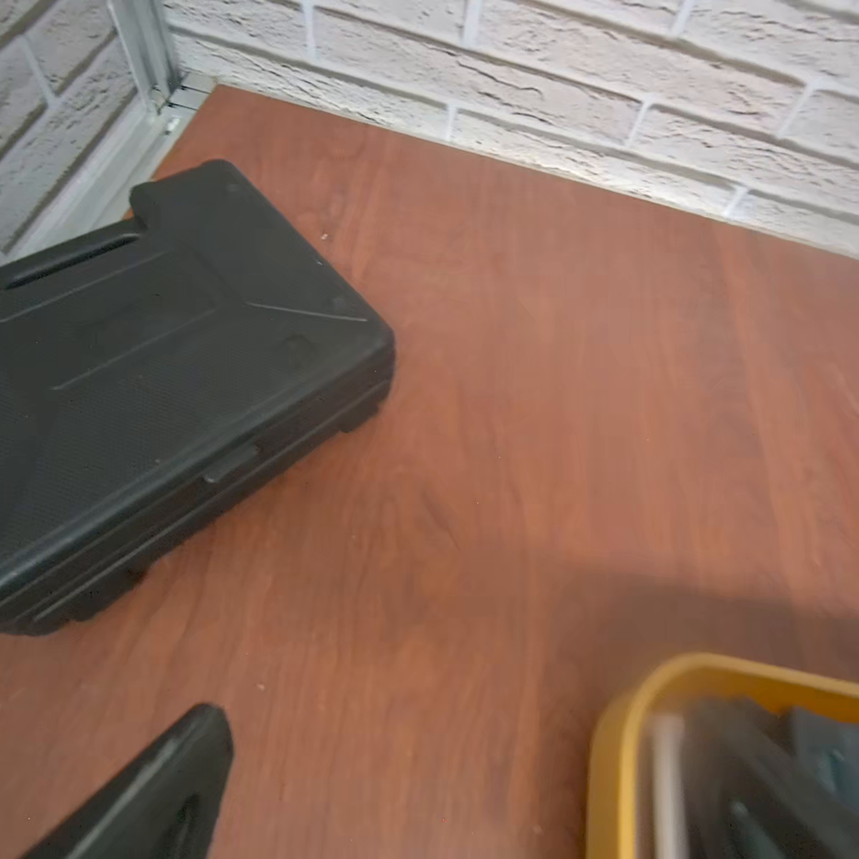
Say the depth of the black plastic case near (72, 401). Reply in plain English.
Roughly 23.8 cm from the viewpoint.
Is the black plastic case leftwards compared to the claw? True or false?
True.
How big is the gap between the gripper tips and the shallow yellow plastic storage box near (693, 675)? Reply in plain English.
The fingertips are 17.6 cm from the shallow yellow plastic storage box.
